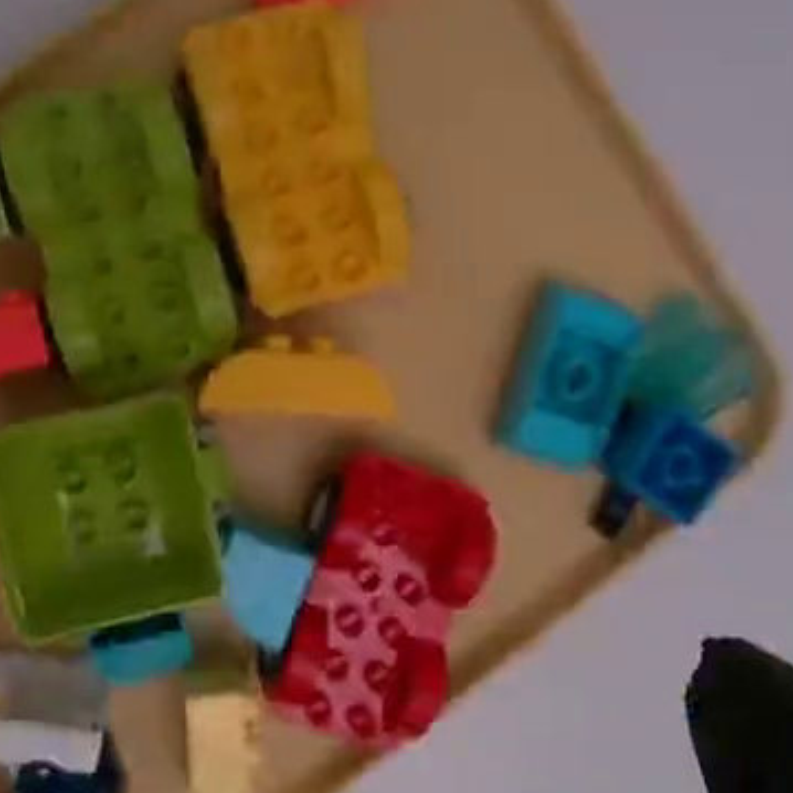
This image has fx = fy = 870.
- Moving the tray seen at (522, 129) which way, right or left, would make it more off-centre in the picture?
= right
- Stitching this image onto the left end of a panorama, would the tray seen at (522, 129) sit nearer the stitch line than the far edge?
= yes
